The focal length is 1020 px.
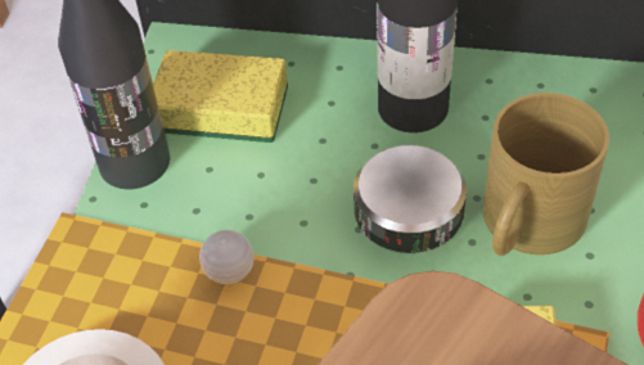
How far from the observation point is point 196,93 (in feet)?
2.77

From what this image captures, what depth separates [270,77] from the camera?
0.85 meters

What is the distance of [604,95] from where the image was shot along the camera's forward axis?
0.87 meters

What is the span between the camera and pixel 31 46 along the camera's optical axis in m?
1.86

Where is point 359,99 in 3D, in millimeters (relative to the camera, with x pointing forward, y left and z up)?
(879, -32, 71)

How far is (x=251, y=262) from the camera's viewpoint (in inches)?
29.35

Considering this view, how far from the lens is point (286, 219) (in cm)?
80.0

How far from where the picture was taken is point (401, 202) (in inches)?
29.95

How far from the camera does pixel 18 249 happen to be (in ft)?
5.13

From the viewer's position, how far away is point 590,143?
2.466ft
